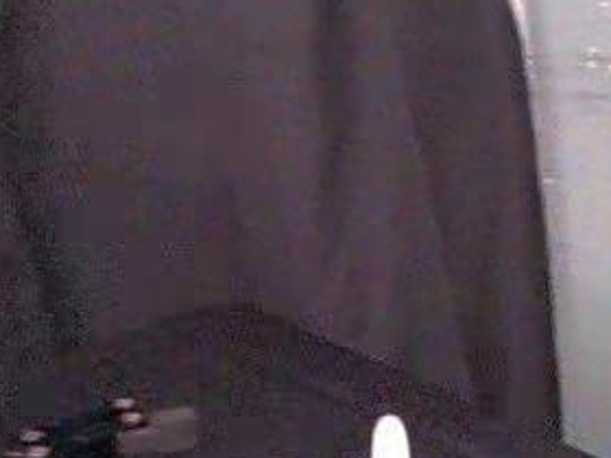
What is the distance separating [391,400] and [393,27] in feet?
1.228

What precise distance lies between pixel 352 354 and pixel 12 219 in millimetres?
317

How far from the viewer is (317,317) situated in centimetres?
89.3

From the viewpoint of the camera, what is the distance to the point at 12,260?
2.499ft

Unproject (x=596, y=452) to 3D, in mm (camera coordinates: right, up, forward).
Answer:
(315, -242, 922)

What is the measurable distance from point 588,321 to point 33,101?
58.0cm

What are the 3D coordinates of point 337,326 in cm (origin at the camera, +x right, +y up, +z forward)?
(3.4, -10.1, 90.0)

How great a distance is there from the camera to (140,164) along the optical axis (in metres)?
0.798

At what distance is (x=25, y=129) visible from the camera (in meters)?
0.740

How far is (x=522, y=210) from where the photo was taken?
2.776ft

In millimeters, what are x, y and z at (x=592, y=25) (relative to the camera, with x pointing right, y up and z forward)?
(262, 187, 772)

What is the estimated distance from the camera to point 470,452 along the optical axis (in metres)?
0.536

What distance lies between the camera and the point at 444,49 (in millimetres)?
823

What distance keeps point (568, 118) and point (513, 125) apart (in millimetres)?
54

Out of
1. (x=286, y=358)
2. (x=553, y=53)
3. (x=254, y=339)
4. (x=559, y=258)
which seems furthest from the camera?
(x=559, y=258)

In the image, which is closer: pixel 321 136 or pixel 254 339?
pixel 254 339

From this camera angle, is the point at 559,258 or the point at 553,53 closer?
the point at 553,53

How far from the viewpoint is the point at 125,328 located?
83.5 centimetres

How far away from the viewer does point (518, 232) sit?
33.61 inches

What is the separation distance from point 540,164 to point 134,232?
40.9 centimetres

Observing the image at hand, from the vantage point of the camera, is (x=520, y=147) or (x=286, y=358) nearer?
(x=286, y=358)

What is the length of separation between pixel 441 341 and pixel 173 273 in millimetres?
294

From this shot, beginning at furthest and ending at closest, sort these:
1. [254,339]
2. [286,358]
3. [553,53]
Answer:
[553,53], [254,339], [286,358]
